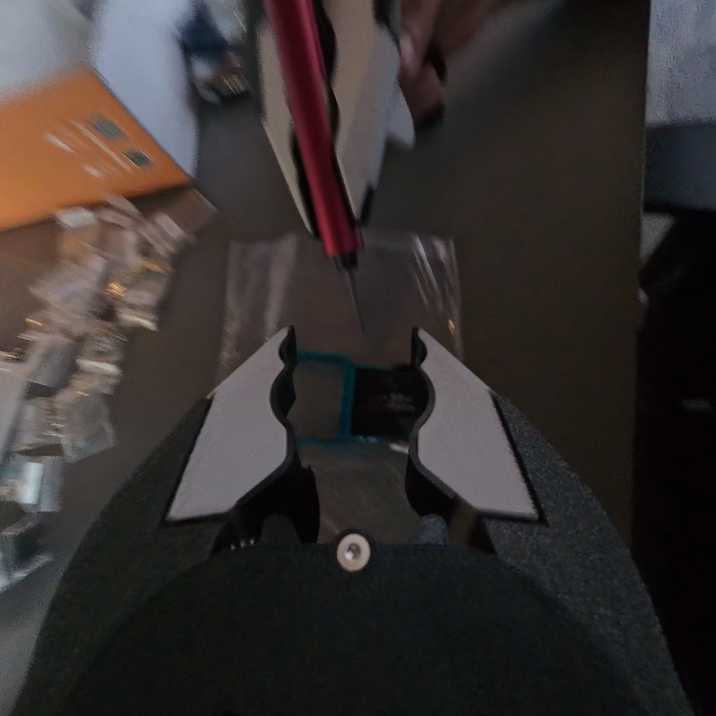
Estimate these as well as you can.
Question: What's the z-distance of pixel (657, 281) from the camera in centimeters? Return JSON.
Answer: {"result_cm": 34.8}

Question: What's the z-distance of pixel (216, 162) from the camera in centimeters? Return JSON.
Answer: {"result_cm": 27.0}

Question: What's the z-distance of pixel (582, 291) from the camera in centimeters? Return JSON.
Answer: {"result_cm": 19.1}

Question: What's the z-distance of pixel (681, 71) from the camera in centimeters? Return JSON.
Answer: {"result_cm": 99.7}

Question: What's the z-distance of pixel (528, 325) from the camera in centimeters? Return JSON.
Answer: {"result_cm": 19.2}

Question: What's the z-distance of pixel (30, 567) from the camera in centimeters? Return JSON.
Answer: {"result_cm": 21.5}

